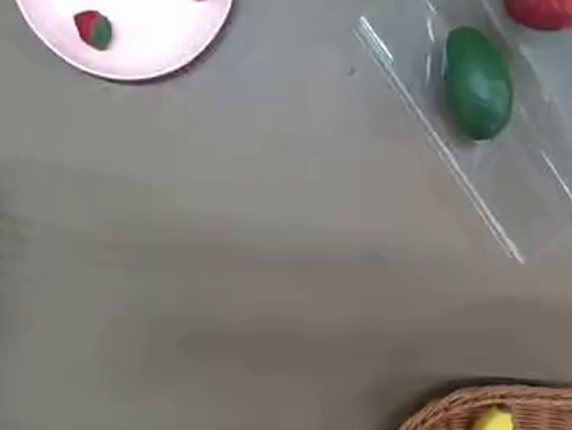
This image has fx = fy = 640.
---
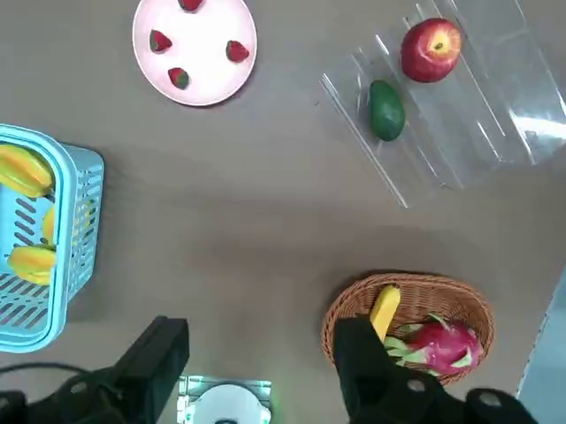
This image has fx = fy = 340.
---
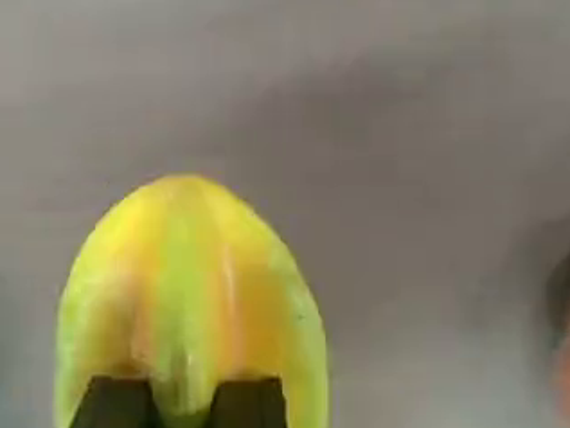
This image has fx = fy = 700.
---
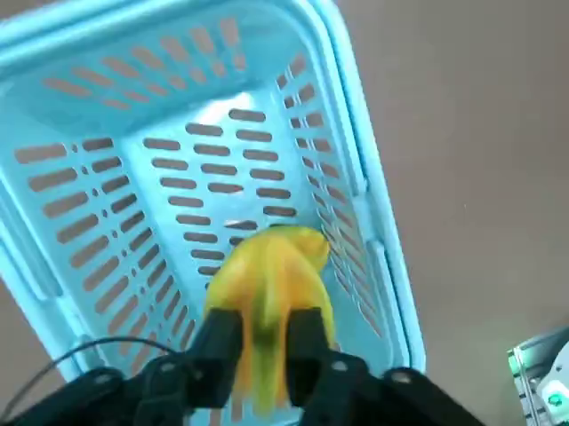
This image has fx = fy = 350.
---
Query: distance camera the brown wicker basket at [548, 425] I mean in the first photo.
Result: roughly 65.9 cm
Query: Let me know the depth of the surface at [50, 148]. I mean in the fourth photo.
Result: roughly 24.9 cm
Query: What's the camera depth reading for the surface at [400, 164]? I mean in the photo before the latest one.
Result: roughly 48.6 cm
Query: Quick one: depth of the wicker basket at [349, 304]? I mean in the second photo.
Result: roughly 67.5 cm
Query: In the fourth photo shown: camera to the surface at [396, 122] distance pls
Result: roughly 37.8 cm
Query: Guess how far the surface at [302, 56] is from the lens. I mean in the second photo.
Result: roughly 58.4 cm
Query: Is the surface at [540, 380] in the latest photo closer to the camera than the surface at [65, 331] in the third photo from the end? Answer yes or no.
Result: yes
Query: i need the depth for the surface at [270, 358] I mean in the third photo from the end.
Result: roughly 73.1 cm
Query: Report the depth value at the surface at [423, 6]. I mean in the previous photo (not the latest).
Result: roughly 43.8 cm
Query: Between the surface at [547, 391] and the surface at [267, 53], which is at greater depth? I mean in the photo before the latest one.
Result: the surface at [547, 391]
